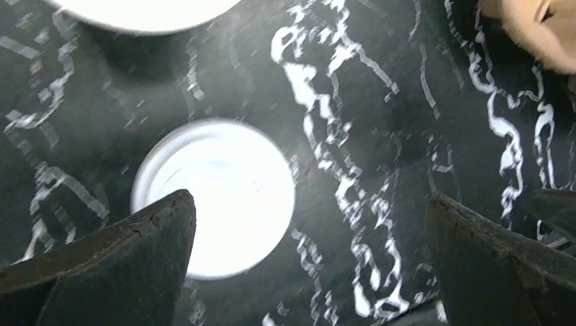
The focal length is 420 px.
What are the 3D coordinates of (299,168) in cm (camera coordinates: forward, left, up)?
(27.1, -0.8, -0.4)

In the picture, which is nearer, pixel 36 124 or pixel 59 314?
pixel 59 314

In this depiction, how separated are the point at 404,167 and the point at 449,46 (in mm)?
92

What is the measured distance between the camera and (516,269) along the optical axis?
0.082 m

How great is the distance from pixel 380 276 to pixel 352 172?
0.263ft

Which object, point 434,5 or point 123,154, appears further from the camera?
point 434,5

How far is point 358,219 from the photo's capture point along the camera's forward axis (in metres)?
0.288

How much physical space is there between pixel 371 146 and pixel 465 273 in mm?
178

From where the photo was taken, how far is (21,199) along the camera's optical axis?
22.7cm

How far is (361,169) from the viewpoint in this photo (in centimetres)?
28.4

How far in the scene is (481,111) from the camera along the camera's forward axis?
0.306 metres

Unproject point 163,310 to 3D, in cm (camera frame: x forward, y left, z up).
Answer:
(12.5, 3.6, -4.2)

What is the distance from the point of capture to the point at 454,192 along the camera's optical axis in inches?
12.19

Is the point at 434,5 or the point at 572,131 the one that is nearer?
the point at 434,5

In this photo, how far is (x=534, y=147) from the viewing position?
0.327 meters

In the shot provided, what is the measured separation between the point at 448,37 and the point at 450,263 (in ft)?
0.705

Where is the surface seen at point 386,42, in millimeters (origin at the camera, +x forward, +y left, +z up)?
(276, -66, 80)

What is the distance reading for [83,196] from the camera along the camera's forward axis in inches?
9.29

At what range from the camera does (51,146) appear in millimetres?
228

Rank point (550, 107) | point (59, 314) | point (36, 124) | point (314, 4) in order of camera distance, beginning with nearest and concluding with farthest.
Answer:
1. point (59, 314)
2. point (36, 124)
3. point (314, 4)
4. point (550, 107)

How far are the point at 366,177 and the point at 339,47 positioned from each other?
0.289 ft

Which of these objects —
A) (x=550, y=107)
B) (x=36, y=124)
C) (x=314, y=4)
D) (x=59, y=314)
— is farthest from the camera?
(x=550, y=107)

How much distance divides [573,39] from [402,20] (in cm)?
13.0
